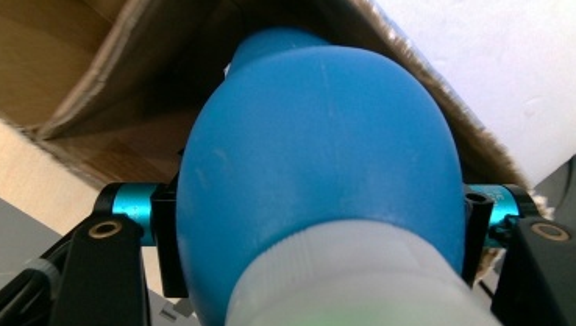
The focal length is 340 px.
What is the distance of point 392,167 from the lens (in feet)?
0.230

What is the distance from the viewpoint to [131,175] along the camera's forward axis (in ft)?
0.401

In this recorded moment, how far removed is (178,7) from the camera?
134mm

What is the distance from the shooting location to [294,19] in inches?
9.56

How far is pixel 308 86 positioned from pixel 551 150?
309 mm

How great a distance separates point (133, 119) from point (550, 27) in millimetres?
295

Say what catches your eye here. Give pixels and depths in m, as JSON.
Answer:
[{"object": "blue rubber bulb", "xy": [320, 198], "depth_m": 0.067}]

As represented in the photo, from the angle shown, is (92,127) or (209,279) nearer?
(209,279)

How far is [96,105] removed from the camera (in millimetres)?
117

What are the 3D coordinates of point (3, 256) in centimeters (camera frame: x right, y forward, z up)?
(-96.8, 111.5, -32.0)

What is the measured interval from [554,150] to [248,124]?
32.1cm

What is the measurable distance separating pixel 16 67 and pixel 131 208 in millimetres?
86

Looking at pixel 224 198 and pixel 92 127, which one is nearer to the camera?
pixel 224 198

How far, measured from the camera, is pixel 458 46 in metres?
0.257

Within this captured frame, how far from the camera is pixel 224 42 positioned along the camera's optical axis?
0.248 metres

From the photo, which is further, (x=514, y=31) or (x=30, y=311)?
(x=514, y=31)

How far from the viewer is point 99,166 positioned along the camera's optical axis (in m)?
0.113

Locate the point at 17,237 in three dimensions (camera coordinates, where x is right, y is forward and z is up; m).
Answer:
(-0.897, 1.088, -0.249)
